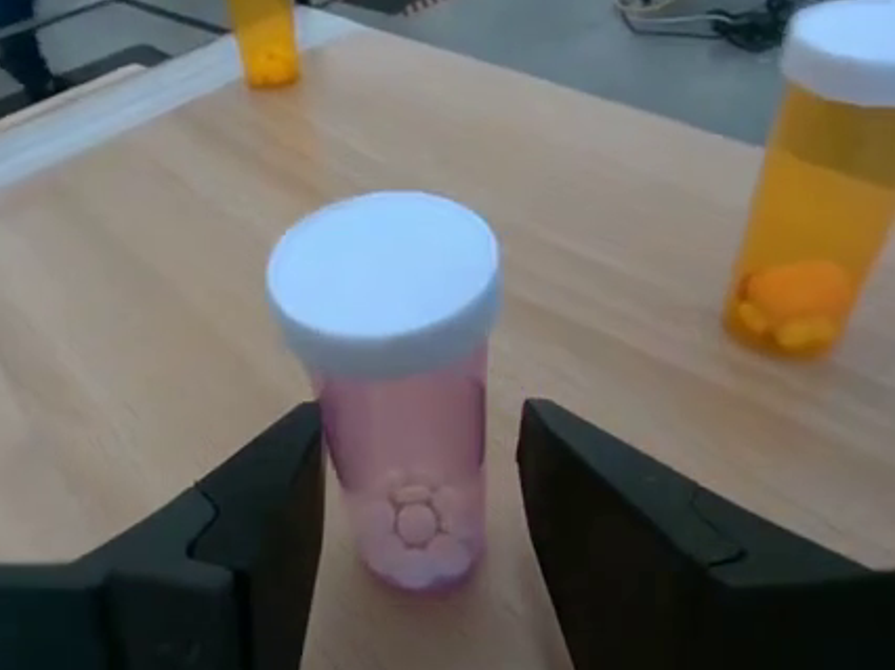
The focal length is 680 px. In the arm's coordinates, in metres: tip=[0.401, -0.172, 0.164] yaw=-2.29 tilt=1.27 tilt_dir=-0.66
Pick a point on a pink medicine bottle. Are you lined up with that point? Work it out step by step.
Pink medicine bottle: at (391, 421)
Spot straight below the gripper: (428, 429)
Offset right in the image ≈ -0.004 m
Offset up in the image ≈ -0.015 m
Image right, in the arm's axes = (cos(yaw), sin(yaw)) = (cos(-2.29), sin(-2.29)) = (-0.659, -0.752)
Image up, in the arm's axes = (-sin(yaw), cos(yaw)) = (0.752, -0.659)
Move = offset right * image right + offset up * image up = -0.004 * (-0.659, -0.752) + (-0.015) * (0.752, -0.659) = (-0.009, 0.013) m
Target = tip + move = (0.401, -0.172) + (-0.009, 0.013) = (0.392, -0.159) m
Length of the move = sqrt((-0.009)^2 + 0.013^2) = 0.016 m
Lined up (within 0.02 m)? 0.016 < 0.02, so yes
